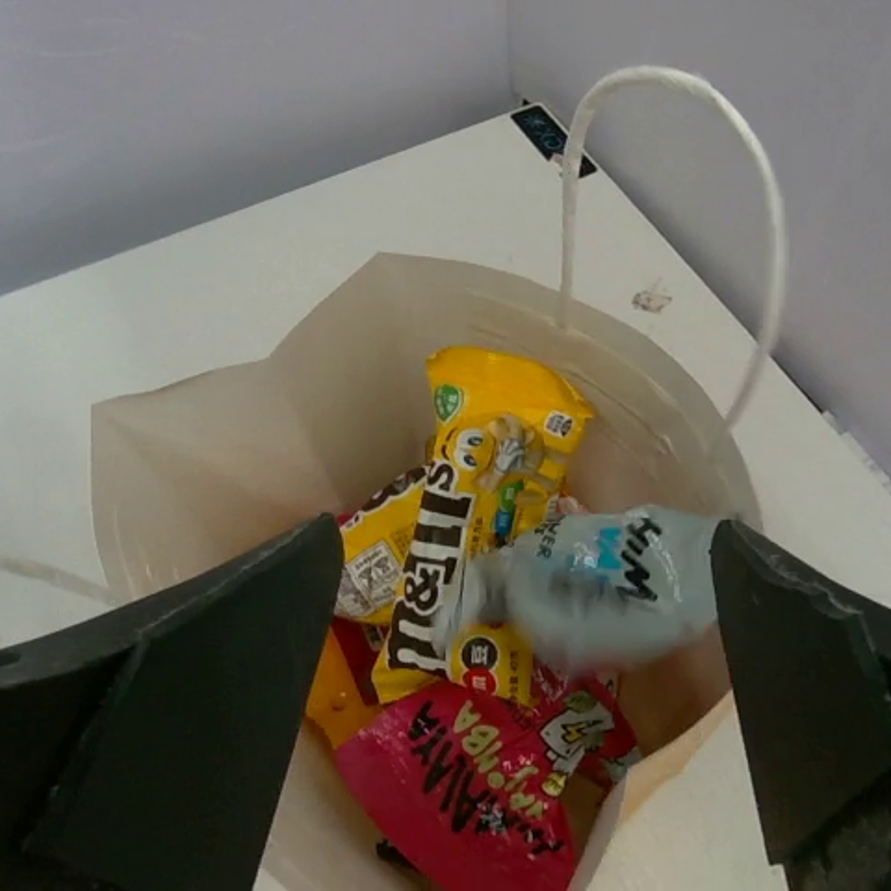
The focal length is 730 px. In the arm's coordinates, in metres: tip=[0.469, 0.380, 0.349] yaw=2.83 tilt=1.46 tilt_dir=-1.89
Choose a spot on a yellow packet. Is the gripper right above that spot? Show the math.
Yellow packet: at (375, 533)
Going straight down, the gripper lands at: (524, 698)
Offset right in the picture: about -0.059 m
Offset up in the picture: about 0.058 m
Picture right, in the arm's axes = (cos(yaw), sin(yaw)) = (cos(2.83), sin(2.83)) = (-0.952, 0.307)
Picture up, in the arm's axes = (-sin(yaw), cos(yaw)) = (-0.307, -0.952)
Move = offset right * picture right + offset up * picture up = -0.059 * (-0.952, 0.307) + 0.058 * (-0.307, -0.952) = (0.038, -0.073) m
New position = tip + move = (0.469, 0.380) + (0.038, -0.073) = (0.507, 0.307) m
Distance to move = sqrt(0.038^2 + (-0.073)^2) = 0.082 m
Lined up (within 0.02 m)? 0.082 >= 0.02, so no
